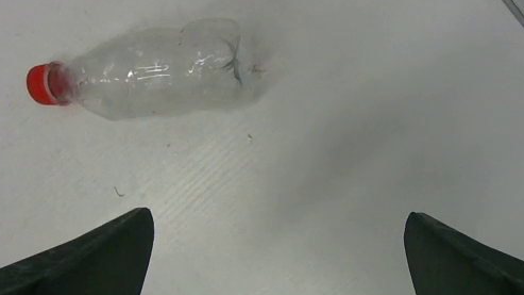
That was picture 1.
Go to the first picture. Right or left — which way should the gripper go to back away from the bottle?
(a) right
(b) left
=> a
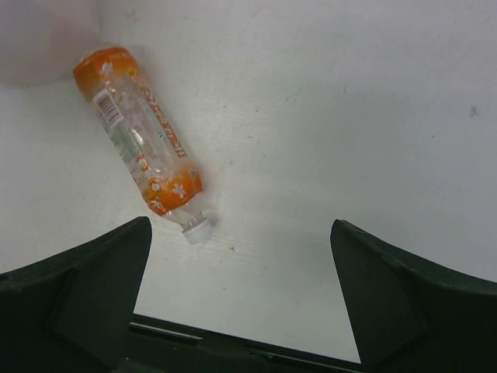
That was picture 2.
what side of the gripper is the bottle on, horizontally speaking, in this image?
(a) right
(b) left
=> b
